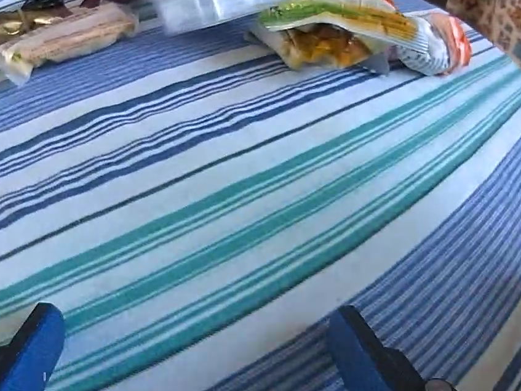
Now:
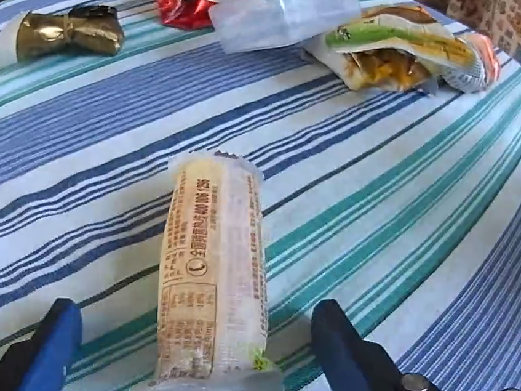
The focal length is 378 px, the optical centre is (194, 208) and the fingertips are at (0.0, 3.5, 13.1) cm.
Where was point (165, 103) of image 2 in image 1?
[96, 84]
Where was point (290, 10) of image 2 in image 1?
out of view
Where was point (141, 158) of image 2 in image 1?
[61, 133]
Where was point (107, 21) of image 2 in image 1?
[61, 10]
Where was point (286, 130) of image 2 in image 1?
[208, 108]
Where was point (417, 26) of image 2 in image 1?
[353, 0]
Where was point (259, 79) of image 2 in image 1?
[194, 60]
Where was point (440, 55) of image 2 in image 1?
[377, 29]
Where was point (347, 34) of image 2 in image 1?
[278, 11]
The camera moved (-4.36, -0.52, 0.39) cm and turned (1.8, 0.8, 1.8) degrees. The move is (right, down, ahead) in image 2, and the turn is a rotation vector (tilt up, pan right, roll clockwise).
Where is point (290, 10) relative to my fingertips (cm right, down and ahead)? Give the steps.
Same point in image 1: out of view, so can't triangulate
Depth: about 18.3 cm
Right of the camera: about 5.3 cm
Down from the camera: about -10.9 cm
Offset = (right, down, depth) - fingertips = (5.3, -10.9, 18.3) - (0.0, 3.5, 13.1) = (5.3, -14.4, 5.2) cm
Between the fingers? no
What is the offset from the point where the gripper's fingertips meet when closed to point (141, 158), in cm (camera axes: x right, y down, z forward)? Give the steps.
Same point in image 1: (61, 133)
Lens distortion: too large to triangulate
Depth: about 17.0 cm
Right of the camera = (x - centre x) * depth / focal length = (141 - 194) * 17.0 / 378 = -2.4 cm
Down from the camera = (y - centre y) * depth / focal length = (158 - 208) * 17.0 / 378 = -2.2 cm
Offset = (right, down, depth) - fingertips = (-2.4, -2.2, 17.0) - (0.0, 3.5, 13.1) = (-2.4, -5.7, 3.9) cm
Between the fingers? no
